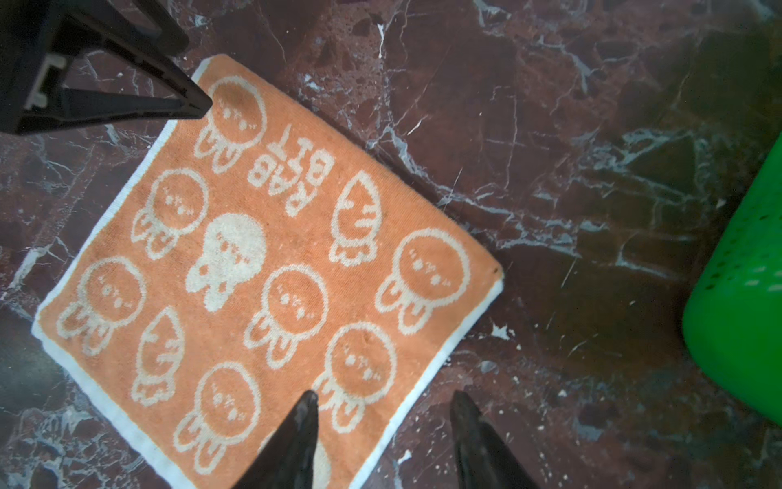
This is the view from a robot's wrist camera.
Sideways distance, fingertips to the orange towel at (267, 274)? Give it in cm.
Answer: 7.9 centimeters left.
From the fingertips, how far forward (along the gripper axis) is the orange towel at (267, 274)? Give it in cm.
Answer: About 10.6 centimeters.
